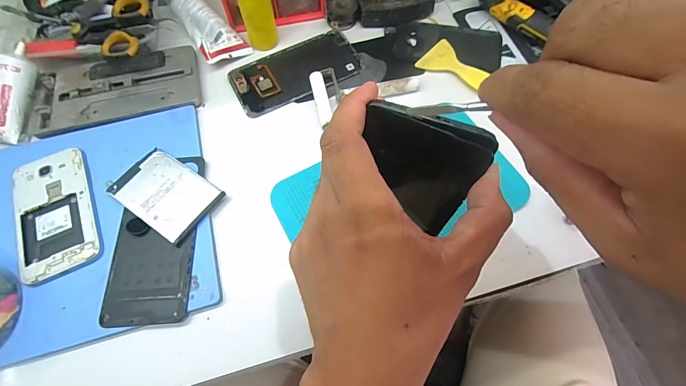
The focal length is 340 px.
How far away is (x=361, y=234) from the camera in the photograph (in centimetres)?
15.5

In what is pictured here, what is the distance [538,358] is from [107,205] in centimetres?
52.9

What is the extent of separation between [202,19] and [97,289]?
0.312 metres

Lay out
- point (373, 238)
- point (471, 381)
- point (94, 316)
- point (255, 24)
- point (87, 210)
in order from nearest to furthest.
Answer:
point (373, 238) < point (94, 316) < point (87, 210) < point (255, 24) < point (471, 381)

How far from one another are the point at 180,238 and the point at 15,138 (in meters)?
0.223

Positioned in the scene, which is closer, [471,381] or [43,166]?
[43,166]

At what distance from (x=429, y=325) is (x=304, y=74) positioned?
0.322m

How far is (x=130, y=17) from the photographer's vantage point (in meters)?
0.375

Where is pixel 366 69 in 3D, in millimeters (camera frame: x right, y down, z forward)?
(28, -147, 406)

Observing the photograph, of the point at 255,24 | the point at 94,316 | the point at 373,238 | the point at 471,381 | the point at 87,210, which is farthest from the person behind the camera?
the point at 471,381

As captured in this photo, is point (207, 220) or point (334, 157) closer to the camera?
point (334, 157)

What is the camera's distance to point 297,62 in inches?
15.93

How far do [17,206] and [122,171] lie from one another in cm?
9.3

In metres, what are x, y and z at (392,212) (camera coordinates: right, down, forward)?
(0.023, 0.009, 0.157)

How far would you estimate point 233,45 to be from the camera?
0.404 meters

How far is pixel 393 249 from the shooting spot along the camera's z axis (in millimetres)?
154

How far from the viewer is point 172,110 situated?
371 millimetres

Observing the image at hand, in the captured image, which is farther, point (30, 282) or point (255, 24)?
point (255, 24)

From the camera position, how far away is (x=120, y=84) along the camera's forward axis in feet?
1.249

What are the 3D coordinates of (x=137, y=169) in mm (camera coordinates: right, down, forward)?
(-205, -24, 340)

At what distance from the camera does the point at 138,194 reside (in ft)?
1.067

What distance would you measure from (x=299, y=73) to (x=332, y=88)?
0.044 metres

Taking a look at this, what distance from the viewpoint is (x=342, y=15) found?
42.4 centimetres
